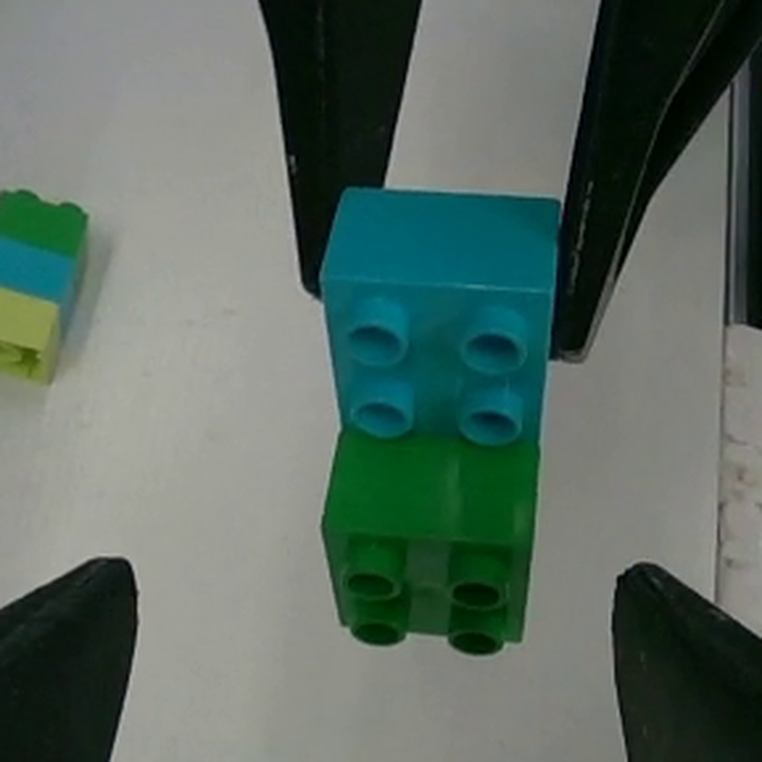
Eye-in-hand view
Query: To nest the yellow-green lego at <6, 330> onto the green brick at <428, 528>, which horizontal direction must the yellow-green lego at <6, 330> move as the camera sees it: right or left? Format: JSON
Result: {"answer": "right"}
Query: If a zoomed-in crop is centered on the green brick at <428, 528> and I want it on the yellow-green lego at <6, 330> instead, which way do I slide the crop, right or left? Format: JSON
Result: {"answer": "left"}
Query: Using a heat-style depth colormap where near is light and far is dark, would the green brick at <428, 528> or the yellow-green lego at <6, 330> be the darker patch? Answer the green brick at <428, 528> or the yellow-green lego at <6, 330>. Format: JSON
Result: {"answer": "the yellow-green lego"}
